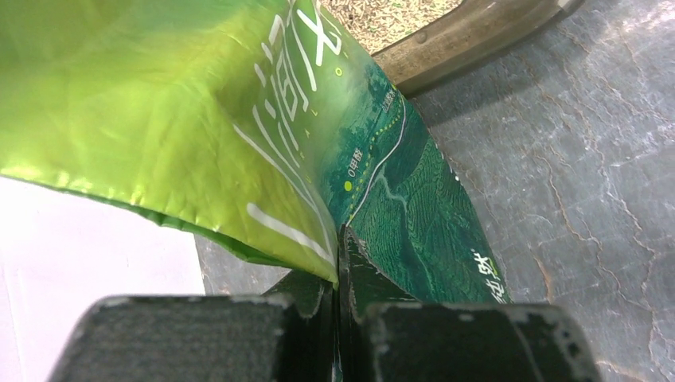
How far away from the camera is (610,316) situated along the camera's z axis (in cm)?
24.1

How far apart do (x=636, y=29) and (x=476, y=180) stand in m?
0.140

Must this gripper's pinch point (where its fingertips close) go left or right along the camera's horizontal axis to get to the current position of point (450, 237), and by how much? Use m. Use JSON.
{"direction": "right", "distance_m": 0.067}

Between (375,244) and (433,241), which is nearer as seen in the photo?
(375,244)

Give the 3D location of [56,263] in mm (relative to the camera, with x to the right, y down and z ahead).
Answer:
(-392, 99, 465)

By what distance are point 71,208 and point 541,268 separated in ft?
1.934

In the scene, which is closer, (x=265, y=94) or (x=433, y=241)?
(x=265, y=94)

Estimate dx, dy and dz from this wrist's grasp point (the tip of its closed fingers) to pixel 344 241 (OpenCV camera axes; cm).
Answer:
(0.2, -0.1, -2.6)

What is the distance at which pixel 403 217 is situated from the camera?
183 millimetres

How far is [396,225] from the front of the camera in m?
0.178

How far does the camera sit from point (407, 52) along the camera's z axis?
0.739 ft

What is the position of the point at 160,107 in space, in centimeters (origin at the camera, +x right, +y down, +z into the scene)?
(-3.7, -1.7, 7.0)

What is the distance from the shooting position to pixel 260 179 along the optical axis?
0.085m

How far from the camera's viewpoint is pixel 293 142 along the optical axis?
0.390ft

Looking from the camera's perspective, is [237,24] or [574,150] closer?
[237,24]

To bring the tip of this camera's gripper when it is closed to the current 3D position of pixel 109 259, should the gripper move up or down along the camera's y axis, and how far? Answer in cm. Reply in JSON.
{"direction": "down", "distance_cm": 8.2}

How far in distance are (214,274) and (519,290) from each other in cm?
45.9

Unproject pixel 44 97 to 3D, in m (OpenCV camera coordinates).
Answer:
(-0.053, -0.017, 0.060)

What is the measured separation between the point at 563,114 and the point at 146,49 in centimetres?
26.6

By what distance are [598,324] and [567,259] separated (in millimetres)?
49

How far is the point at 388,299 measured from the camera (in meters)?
0.075

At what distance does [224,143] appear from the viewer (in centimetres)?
7.8

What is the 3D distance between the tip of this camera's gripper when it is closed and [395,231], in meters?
0.039

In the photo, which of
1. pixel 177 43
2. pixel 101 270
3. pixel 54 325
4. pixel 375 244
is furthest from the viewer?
pixel 101 270

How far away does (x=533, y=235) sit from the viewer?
0.874ft

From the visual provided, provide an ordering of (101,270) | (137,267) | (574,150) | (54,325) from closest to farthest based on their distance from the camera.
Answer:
(574,150) < (54,325) < (101,270) < (137,267)

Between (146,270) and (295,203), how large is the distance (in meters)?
0.551
